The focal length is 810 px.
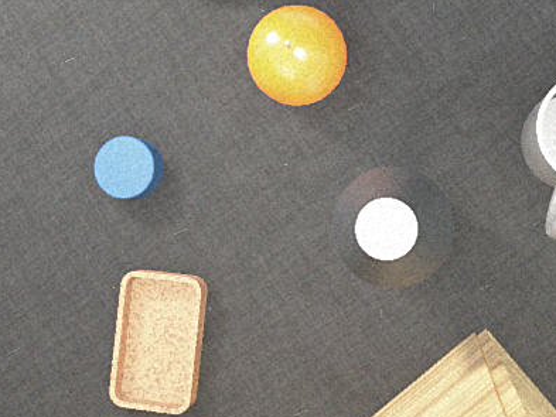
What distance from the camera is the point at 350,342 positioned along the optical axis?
60.1 cm

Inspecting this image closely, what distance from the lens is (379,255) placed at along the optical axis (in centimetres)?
39.4

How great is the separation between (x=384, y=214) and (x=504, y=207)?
21.8 cm

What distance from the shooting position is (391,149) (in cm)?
59.6

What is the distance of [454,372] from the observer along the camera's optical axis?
0.506 m

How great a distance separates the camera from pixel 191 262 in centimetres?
62.4

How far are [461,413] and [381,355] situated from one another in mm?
197

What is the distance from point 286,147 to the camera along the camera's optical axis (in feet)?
2.004

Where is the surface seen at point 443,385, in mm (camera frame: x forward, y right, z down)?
(498, 102, 109)

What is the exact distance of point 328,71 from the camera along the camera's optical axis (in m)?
0.553

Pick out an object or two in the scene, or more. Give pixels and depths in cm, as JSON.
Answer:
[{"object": "bottle", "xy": [392, 226], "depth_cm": 39.3}, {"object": "tray", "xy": [159, 341], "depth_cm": 62.5}]

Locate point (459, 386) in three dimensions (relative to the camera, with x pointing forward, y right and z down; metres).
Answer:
(0.460, 0.104, 0.102)

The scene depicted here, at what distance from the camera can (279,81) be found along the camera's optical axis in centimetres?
55.3
